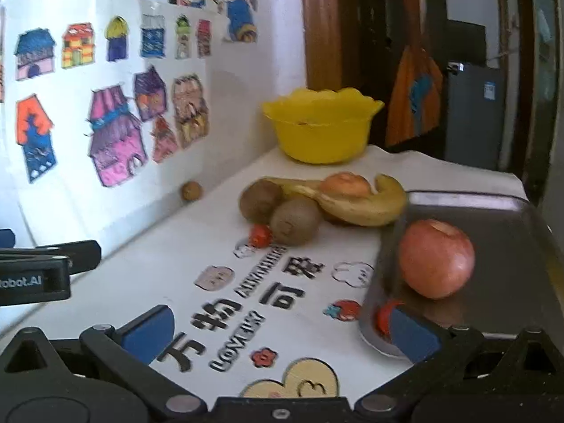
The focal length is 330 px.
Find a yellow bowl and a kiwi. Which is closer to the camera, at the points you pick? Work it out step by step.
Yellow bowl: pixel (318, 126), depth ≈ 51.5 cm
Kiwi: pixel (296, 221), depth ≈ 33.8 cm
Depths: 33.8 < 51.5
Closer to the camera: kiwi
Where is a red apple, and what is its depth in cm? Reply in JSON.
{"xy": [437, 255], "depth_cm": 24.3}
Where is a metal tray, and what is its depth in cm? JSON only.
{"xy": [521, 285], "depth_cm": 25.7}
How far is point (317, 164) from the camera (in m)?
0.597
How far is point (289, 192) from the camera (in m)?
0.369
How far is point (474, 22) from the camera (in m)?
1.737
